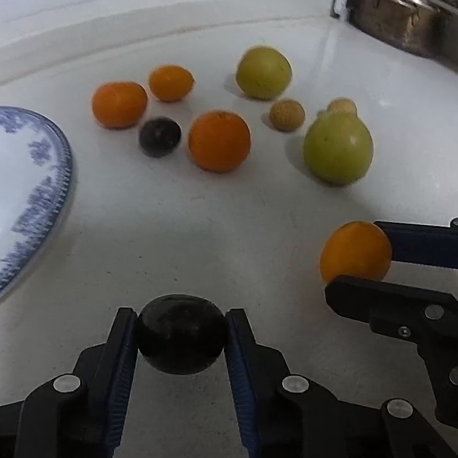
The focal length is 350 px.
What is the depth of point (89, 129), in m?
0.257
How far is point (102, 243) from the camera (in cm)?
18.9
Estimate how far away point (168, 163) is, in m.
0.234
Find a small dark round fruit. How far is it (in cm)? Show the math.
Pixel: (182, 342)
Edges: (182, 294), (182, 375)
Size in the image = 375 - 294 = 81 px
Real size ≈ 2.6 cm
Distance from the camera = focal length · real size / size in the image = 350 · 2.6 / 81 = 11.2 cm
